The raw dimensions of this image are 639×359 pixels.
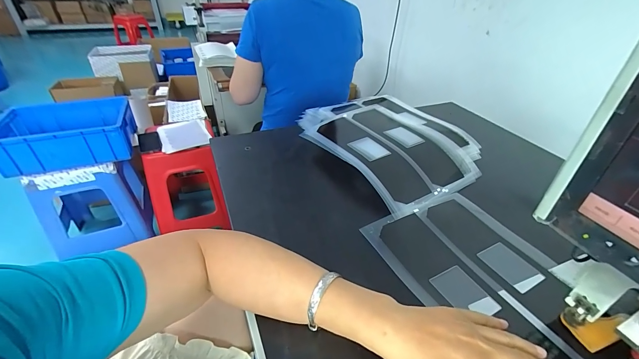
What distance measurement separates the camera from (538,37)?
1.07m

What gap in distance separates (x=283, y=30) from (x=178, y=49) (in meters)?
2.07

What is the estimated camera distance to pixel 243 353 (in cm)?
42.9

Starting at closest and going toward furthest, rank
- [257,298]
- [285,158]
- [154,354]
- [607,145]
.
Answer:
[607,145], [257,298], [154,354], [285,158]

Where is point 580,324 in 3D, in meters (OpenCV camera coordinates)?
(0.286, 0.160, 0.327)

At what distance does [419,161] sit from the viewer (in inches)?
21.42

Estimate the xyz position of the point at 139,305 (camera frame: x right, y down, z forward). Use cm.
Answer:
(-15.8, 11.0, 26.0)

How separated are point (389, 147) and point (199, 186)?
4.250 feet

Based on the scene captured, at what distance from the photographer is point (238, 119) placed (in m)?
1.39

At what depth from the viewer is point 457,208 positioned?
0.49m

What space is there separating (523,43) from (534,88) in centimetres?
20.0

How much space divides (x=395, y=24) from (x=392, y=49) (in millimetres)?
118

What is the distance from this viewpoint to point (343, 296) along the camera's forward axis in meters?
0.30

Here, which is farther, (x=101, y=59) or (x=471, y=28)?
(x=101, y=59)

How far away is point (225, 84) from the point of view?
43.07 inches

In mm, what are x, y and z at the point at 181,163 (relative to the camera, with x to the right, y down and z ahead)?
(-532, -60, 1148)

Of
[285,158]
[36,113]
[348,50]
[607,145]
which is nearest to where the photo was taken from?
[607,145]

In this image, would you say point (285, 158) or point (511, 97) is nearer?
point (285, 158)

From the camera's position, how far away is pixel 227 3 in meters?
2.38

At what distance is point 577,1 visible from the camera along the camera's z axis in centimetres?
93.6

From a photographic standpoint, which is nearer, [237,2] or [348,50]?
[348,50]

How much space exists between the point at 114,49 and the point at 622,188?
108.94 inches

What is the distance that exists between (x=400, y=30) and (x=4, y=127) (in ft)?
5.54
